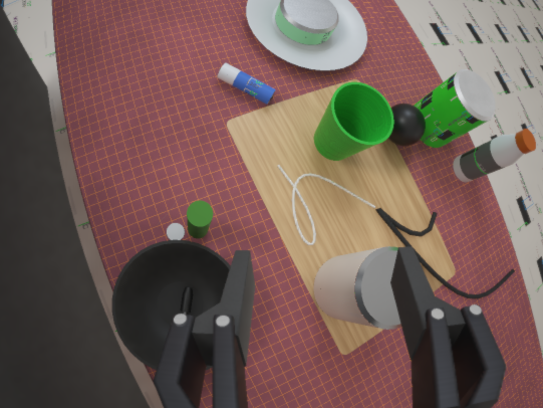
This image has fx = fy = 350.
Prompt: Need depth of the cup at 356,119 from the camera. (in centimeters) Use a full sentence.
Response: The image puts the cup at 356,119 at a depth of 40.3 centimeters.

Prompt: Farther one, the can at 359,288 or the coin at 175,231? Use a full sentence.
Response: Out of the can at 359,288 and the coin at 175,231, the one further from the camera is the coin.

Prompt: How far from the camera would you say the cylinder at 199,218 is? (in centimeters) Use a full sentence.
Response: The distance from the camera to the cylinder at 199,218 comes out to 28.5 centimeters.

